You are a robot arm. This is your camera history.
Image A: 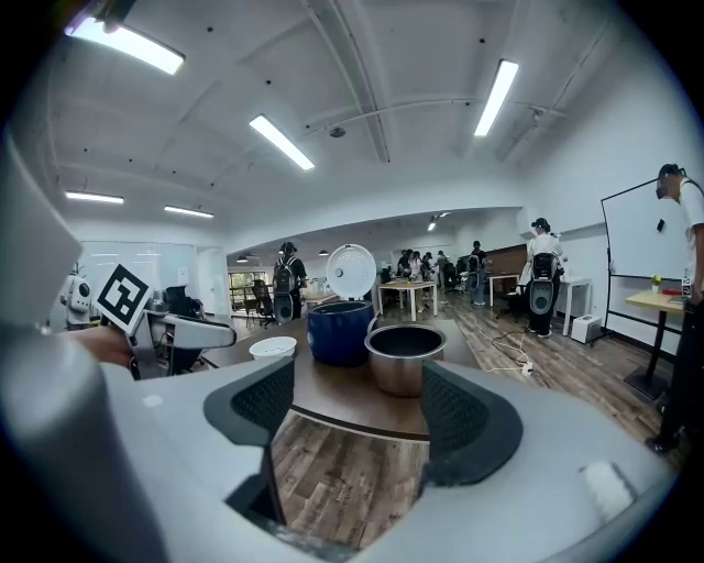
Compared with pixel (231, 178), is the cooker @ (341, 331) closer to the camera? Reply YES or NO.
YES
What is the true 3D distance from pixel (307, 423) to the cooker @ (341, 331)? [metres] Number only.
1.03
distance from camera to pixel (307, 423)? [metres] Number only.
0.97
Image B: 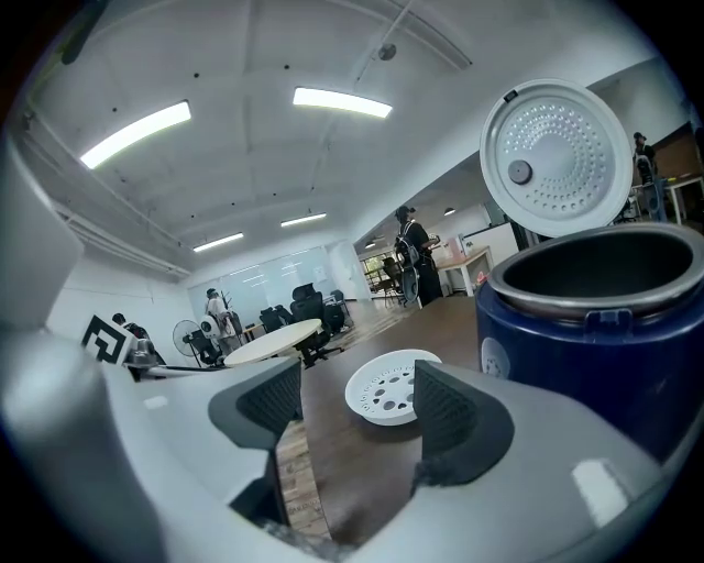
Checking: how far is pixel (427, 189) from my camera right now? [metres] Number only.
2.87
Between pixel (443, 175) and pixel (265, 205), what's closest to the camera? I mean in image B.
pixel (443, 175)
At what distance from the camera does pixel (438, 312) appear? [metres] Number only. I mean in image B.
0.64
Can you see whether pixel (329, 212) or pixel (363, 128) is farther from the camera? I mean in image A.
pixel (329, 212)
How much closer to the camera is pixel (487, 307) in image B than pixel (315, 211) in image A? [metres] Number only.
3.42
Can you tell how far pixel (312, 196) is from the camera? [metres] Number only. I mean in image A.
3.52
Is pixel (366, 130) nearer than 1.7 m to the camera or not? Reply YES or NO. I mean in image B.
NO
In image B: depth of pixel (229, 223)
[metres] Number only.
3.91
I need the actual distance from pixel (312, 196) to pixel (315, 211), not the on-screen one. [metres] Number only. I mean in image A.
0.39
